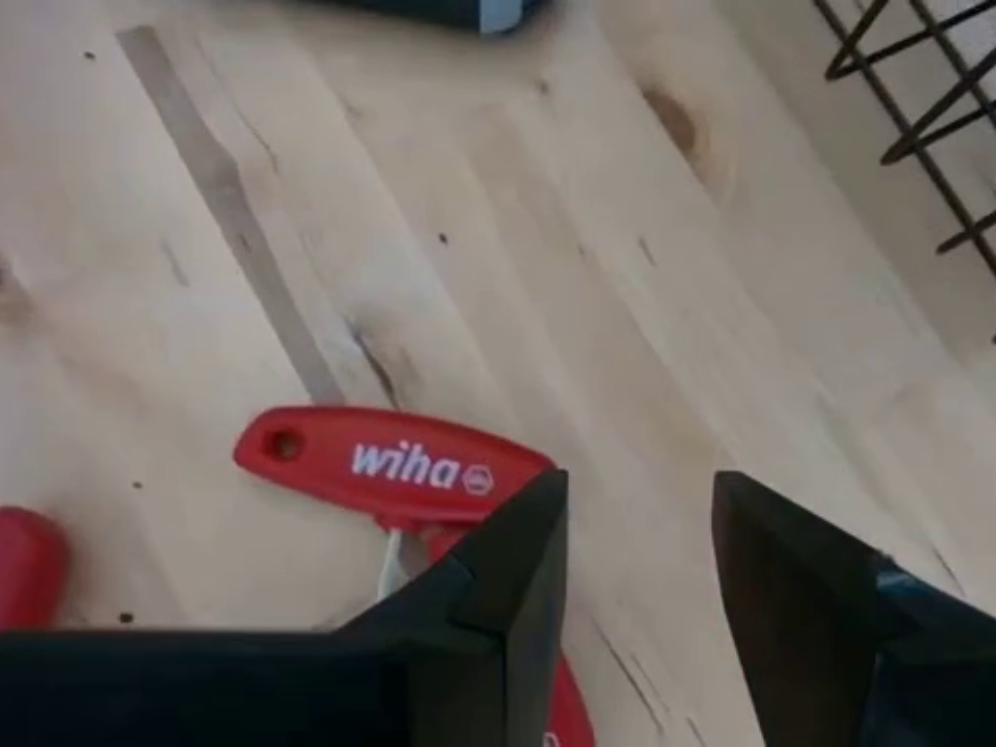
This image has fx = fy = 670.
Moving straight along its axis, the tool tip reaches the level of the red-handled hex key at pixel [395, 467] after 0.043 meters.
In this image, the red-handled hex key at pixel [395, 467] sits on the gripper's left.
